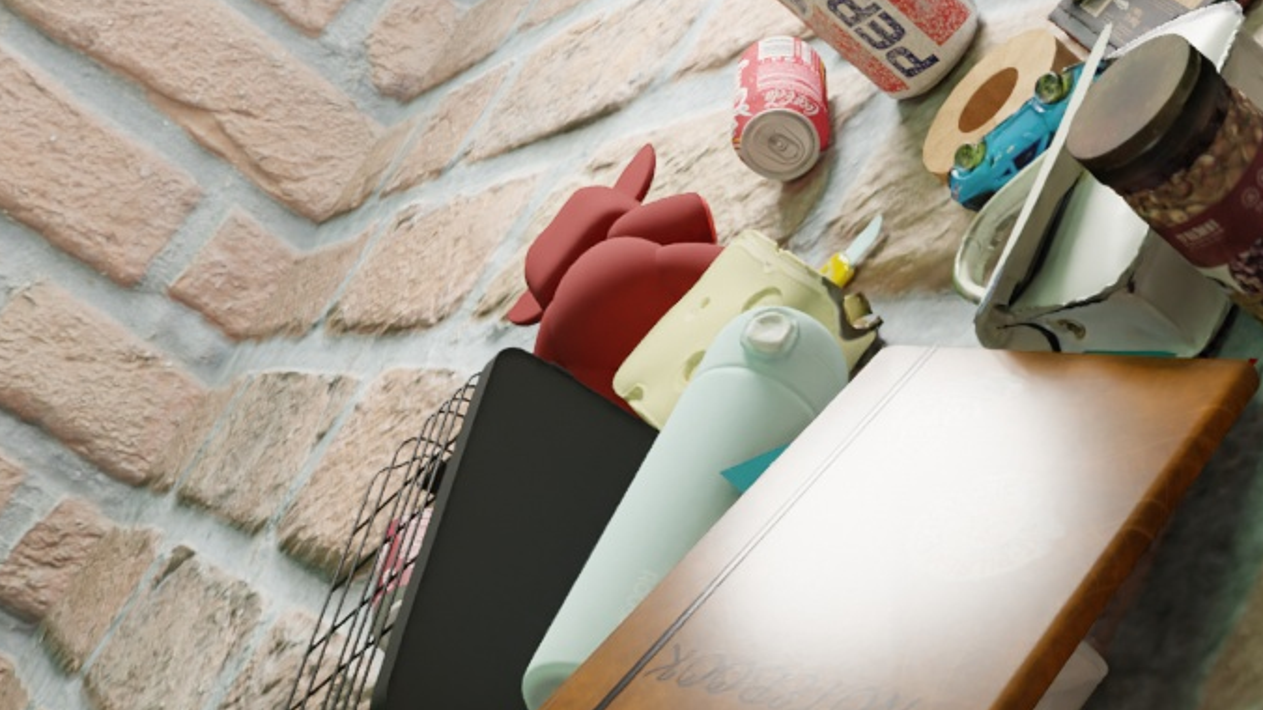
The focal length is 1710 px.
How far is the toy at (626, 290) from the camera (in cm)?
106.6
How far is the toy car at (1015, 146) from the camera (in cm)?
81.0
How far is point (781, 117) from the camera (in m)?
1.098
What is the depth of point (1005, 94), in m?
0.876
